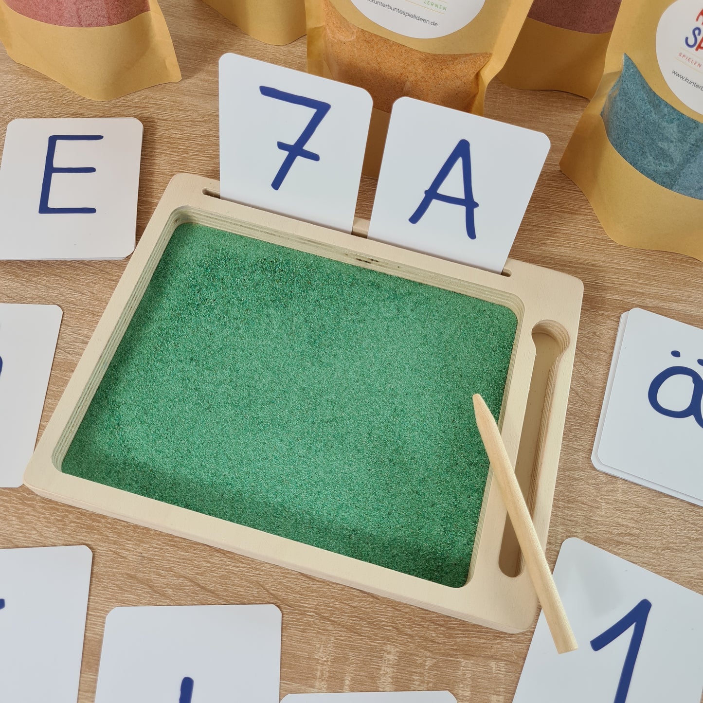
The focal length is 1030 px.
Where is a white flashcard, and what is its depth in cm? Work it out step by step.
Pixel: (454, 183)
Edges: (378, 181), (534, 185)
Size in the image = √((534 − 378)² + (185 − 181)²) = 156 px
True size ≈ 9.1 cm
Depth = focal length × true size / size in the image = 1030 × 9.1 / 156 = 60.1 cm
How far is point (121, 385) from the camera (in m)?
0.592
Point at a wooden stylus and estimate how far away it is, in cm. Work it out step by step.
Pixel: (524, 529)
Edges: (476, 393), (568, 651)
Size in the image = √((568 − 476)² + (651 − 393)²) = 274 px
True size ≈ 14.5 cm
Depth = focal length × true size / size in the image = 1030 × 14.5 / 274 = 54.5 cm
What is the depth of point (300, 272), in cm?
63.2
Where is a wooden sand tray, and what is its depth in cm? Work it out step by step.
Pixel: (518, 427)
Edges: (83, 355), (560, 444)
Size in the image = √((560 − 83)² + (444 − 355)²) = 485 px
True size ≈ 28.0 cm
Depth = focal length × true size / size in the image = 1030 × 28.0 / 485 = 59.5 cm
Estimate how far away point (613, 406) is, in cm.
61.5
